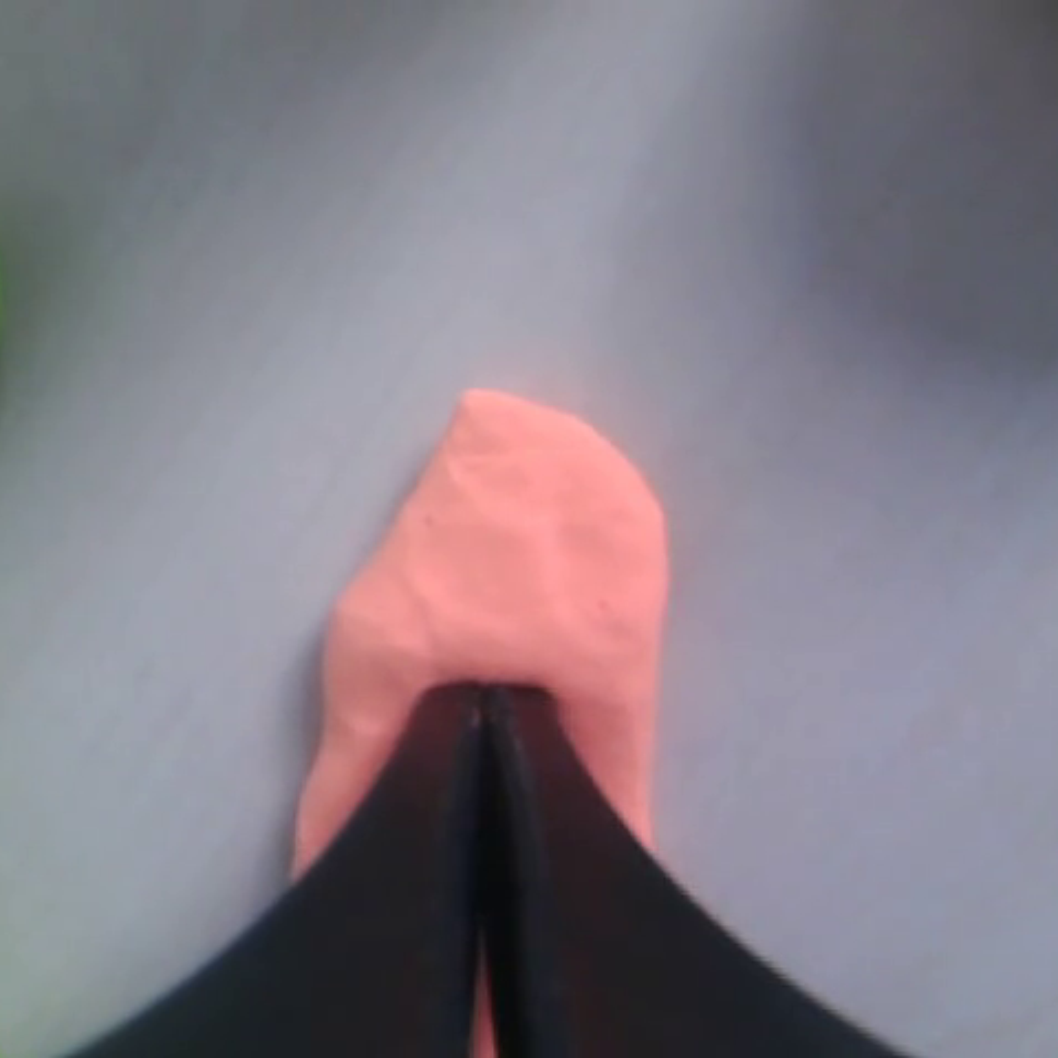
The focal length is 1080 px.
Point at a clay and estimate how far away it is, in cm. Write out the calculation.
Pixel: (519, 571)
Opposite edges: (331, 627), (656, 648)
Size in pixels = sqrt((656 - 331)^2 + (648 - 627)^2) = 326 px
Real size: about 3.6 cm
Distance from the camera = focal length * real size / size in pixels = 1080 * 3.6 / 326 = 11.9 cm
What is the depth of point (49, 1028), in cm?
13.7
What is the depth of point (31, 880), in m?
0.135
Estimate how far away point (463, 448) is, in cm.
11.8
